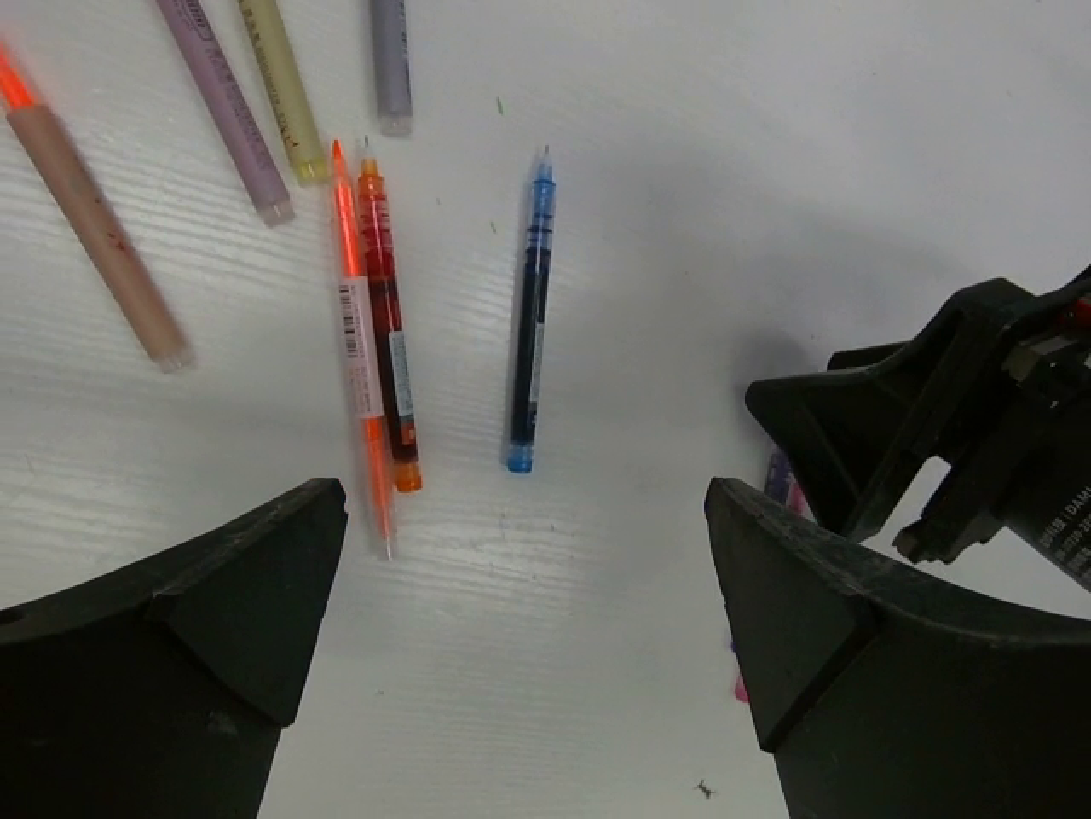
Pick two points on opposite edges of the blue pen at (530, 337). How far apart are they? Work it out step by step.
Physical span ~ 12.2 cm
Opposite edges: (519, 472), (546, 149)
Span in the image = sqrt((546 - 519)**2 + (472 - 149)**2) = 324 px
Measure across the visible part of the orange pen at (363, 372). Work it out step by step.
Physical span ~ 14.4 cm
Opposite edges: (333, 142), (387, 555)
Span in the image = sqrt((387 - 333)**2 + (555 - 142)**2) = 417 px
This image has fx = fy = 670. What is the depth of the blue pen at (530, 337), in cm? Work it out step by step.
Depth = focal length * physical span / span in the image = 670 * 12.2 / 324 = 25.2 cm
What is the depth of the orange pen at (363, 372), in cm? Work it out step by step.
Depth = focal length * physical span / span in the image = 670 * 14.4 / 417 = 23.1 cm
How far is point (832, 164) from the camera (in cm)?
30.2
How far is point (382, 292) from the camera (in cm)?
22.6
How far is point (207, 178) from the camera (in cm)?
20.7
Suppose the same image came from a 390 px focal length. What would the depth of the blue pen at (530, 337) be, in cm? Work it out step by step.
Depth = focal length * physical span / span in the image = 390 * 12.2 / 324 = 14.7 cm
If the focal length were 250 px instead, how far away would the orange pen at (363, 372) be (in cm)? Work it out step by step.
Depth = focal length * physical span / span in the image = 250 * 14.4 / 417 = 8.6 cm
